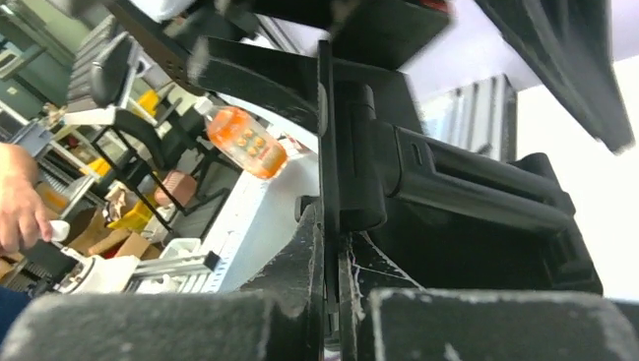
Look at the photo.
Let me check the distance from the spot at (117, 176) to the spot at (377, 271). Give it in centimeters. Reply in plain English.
About 283 cm apart.
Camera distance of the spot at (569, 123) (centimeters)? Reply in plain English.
I'd say 50 cm.
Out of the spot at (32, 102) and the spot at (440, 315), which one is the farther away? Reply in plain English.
I think the spot at (32, 102).
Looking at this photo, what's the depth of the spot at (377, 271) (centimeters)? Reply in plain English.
9 cm from the camera.
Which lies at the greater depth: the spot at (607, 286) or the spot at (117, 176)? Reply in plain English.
The more distant is the spot at (117, 176).
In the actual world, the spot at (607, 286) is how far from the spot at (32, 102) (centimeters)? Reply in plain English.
approx 534 cm
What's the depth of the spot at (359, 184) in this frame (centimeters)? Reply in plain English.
11 cm from the camera.
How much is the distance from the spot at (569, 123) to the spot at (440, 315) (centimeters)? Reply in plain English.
About 56 cm, straight-line.
